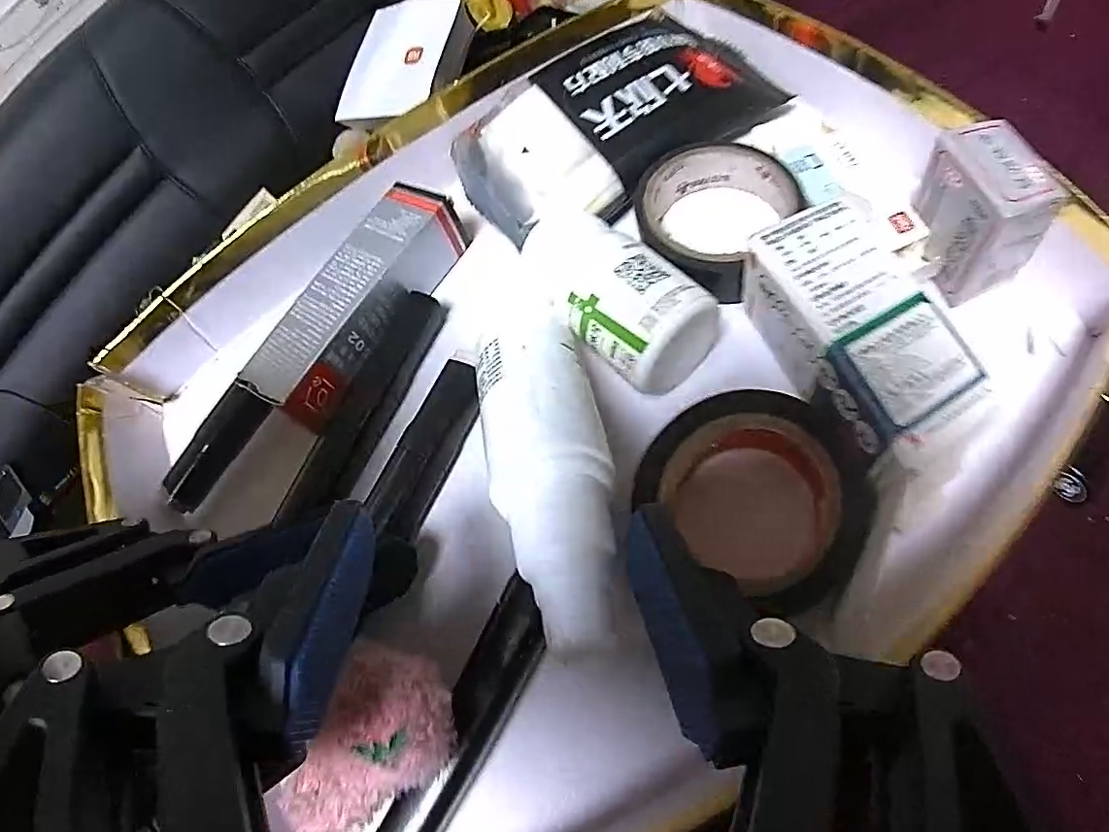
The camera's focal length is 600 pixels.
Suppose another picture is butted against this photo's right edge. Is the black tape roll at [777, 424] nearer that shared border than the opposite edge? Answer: Yes.
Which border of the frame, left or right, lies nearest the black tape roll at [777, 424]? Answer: Right.
